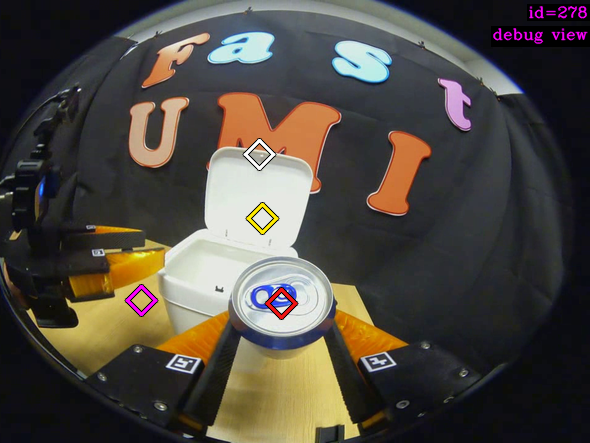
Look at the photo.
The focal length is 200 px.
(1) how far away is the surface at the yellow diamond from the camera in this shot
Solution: 366 mm
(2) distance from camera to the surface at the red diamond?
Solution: 101 mm
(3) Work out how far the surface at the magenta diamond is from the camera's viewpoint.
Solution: 392 mm
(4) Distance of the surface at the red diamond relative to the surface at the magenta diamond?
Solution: 562 mm
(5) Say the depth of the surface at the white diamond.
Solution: 321 mm
